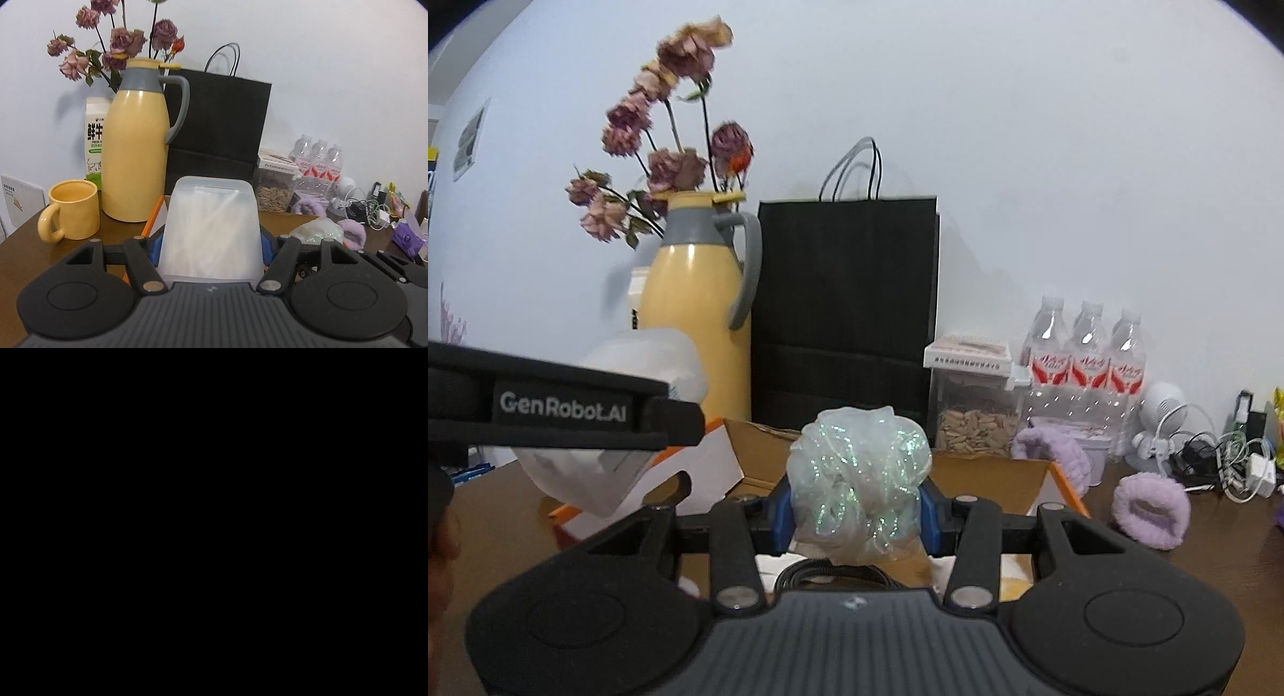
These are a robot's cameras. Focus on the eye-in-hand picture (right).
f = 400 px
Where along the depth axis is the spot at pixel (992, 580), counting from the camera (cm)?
Approx. 6.1 cm

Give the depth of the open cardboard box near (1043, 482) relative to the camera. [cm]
Approx. 33.1 cm

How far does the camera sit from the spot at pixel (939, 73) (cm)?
Approx. 48.2 cm

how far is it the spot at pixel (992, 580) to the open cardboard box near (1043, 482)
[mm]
Approx. 313 mm

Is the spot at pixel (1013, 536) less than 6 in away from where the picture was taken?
Yes

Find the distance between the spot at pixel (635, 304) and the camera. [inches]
Approx. 19.8 in

